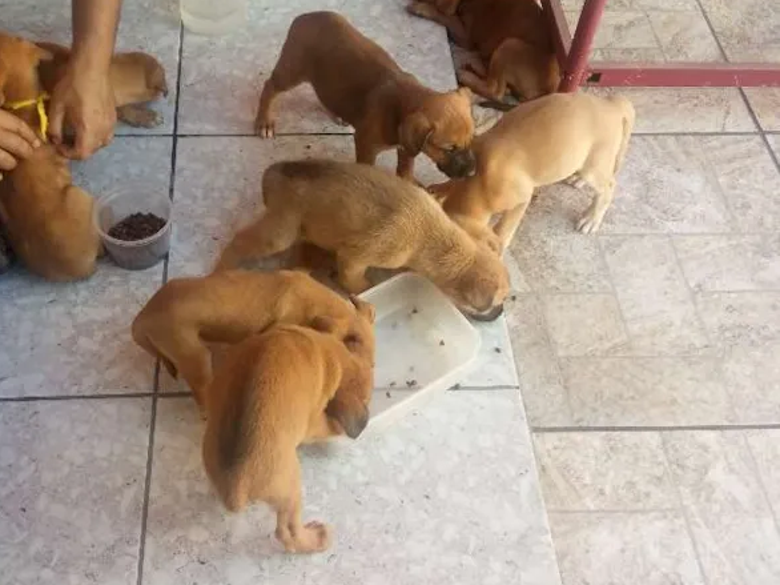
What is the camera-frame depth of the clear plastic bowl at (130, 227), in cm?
239.1
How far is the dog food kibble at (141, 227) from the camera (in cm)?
237.9
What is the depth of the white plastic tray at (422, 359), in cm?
223.6
